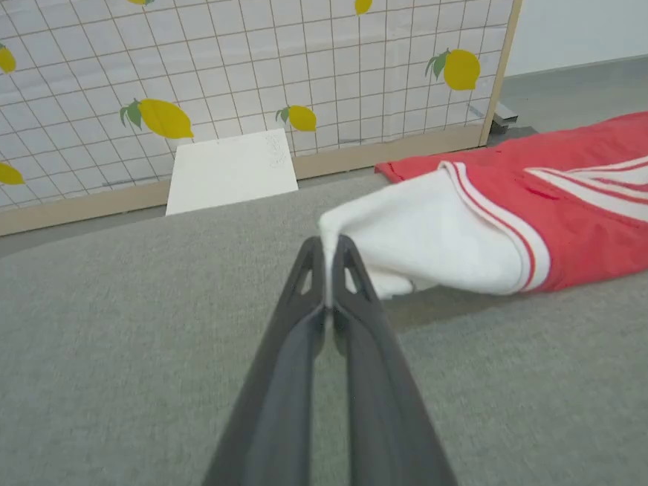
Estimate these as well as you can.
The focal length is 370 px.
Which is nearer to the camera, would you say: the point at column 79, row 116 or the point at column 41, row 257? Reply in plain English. For the point at column 79, row 116 versus the point at column 41, row 257, closer to the camera is the point at column 41, row 257.
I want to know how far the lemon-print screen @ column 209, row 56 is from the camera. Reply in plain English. The lemon-print screen @ column 209, row 56 has a depth from the camera of 60.1 cm.
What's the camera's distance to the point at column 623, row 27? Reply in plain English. The point at column 623, row 27 appears at a camera distance of 91.9 cm.
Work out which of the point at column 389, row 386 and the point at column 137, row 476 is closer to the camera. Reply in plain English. Looking at the point at column 389, row 386 and the point at column 137, row 476, the camera sits closer to the point at column 389, row 386.
